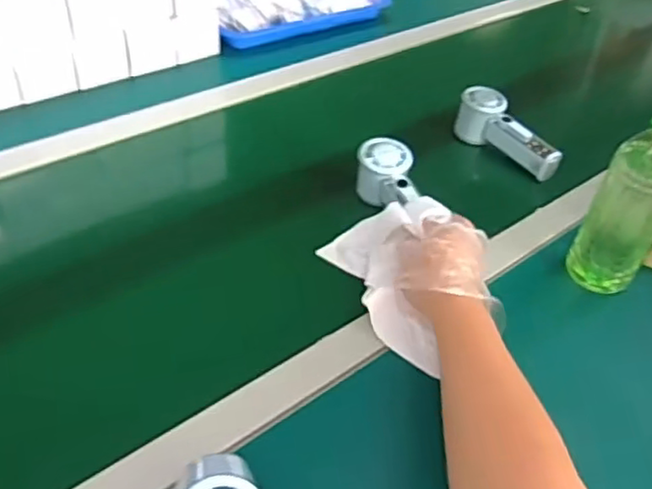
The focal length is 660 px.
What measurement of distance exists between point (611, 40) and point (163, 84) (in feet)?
3.357

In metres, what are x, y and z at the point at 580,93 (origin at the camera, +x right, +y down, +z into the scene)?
(0.592, -0.351, 1.513)

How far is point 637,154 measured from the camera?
1.979 ft

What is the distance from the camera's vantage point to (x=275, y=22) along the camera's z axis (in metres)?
1.040

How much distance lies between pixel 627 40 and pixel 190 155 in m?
0.995

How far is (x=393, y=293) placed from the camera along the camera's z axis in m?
0.593

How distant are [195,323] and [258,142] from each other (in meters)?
0.591

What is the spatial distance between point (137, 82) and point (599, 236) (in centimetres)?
64.1

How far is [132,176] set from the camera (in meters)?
1.009

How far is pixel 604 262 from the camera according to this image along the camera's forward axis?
0.646 m

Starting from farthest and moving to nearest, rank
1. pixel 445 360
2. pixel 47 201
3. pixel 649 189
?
pixel 47 201, pixel 649 189, pixel 445 360

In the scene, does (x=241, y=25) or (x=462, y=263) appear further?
(x=241, y=25)

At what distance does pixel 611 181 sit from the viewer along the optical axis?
598mm

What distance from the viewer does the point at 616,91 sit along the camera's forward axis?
1465mm

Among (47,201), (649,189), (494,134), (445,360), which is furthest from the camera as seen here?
(47,201)

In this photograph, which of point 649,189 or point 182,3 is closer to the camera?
point 649,189

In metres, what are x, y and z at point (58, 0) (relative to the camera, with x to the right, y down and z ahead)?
(-0.321, -0.294, 0.812)

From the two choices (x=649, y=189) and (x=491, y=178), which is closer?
(x=649, y=189)

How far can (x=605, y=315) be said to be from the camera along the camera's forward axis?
27.70 inches

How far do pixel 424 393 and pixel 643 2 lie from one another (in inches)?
50.09

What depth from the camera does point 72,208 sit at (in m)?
0.970

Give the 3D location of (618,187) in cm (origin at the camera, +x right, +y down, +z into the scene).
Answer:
(26.7, -5.2, 59.3)

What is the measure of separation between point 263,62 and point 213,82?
0.311 feet
